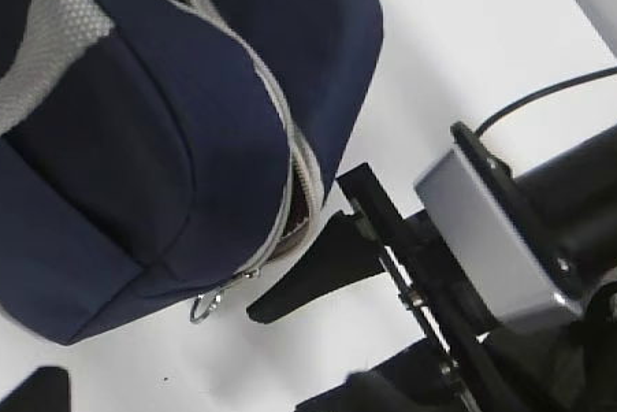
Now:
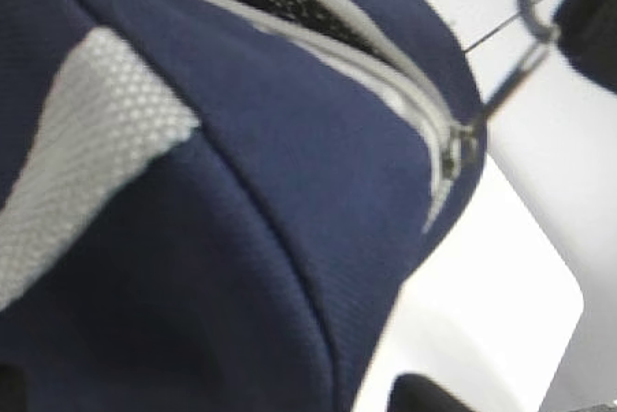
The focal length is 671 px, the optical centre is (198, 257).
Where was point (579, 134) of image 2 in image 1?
out of view
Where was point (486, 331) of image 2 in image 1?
[520, 156]
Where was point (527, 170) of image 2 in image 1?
out of view
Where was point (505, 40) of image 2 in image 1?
out of view
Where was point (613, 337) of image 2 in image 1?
out of view
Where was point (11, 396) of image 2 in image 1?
on the gripper
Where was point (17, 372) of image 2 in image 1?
on the gripper
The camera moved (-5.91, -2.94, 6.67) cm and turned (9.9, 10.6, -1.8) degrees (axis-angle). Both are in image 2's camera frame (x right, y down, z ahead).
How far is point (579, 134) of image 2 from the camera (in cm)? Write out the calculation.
Same point in image 1: out of view, so can't triangulate
Estimated depth ~ 57.3 cm
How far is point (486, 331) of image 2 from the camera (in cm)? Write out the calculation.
Same point in image 1: (520, 156)
Lens distortion: small
Without the rotation = (520, 156) rotated by (-9.9, -10.6, 1.8) degrees = (377, 283)
Parallax in x = 377 - 486 = -109 px
Pixels from centre = 377 - 198 = 179 px
Depth = (focal length * move right - pixels from centre * move ahead) / parallax = (671 * (-5.91) - 179 * 6.67) / (-109) = (-3965.61 - 1193.93) / (-109) = -5159.54 / (-109) = 47.3 cm
